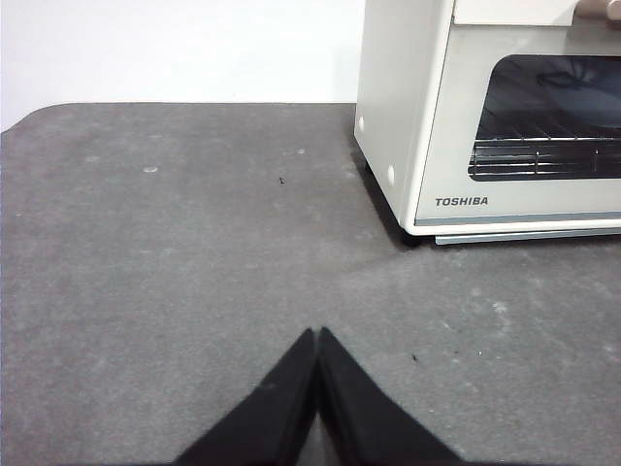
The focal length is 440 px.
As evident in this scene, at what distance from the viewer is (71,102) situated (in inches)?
26.93

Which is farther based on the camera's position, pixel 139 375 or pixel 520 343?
pixel 520 343

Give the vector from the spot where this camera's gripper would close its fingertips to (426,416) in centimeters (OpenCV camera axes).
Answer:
(5.9, 7.1, 12.1)

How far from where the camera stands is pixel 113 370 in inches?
10.35

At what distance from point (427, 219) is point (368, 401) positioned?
10.98 inches

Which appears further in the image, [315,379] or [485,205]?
[485,205]

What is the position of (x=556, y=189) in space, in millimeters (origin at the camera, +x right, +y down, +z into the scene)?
(186, -34, 345)

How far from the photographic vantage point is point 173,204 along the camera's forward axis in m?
0.432

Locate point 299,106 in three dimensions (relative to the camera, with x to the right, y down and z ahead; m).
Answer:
(-0.030, -0.206, 0.714)

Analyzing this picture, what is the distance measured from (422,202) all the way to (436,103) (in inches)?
2.99

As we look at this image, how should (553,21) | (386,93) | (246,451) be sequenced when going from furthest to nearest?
(386,93), (553,21), (246,451)

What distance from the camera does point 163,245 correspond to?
0.373 metres

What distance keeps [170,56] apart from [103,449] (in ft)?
1.948

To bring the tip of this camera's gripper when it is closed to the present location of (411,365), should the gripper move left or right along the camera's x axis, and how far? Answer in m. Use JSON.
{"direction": "right", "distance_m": 0.057}

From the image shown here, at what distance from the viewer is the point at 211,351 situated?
0.277 metres

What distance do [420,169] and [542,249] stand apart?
5.92 inches

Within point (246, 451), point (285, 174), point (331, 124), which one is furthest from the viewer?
point (331, 124)

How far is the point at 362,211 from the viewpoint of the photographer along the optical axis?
1.420ft

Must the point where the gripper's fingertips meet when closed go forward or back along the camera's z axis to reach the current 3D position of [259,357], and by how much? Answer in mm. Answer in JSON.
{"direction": "forward", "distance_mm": 151}

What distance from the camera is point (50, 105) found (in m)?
0.680

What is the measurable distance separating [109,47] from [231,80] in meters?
0.179

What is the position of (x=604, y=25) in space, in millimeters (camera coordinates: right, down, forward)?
(178, -130, 274)

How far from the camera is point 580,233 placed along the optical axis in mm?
373

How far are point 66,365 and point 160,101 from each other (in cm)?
53.3

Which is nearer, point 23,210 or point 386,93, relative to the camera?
point 386,93

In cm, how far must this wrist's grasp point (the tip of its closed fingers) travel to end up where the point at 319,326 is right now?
17.9

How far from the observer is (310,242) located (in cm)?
38.5
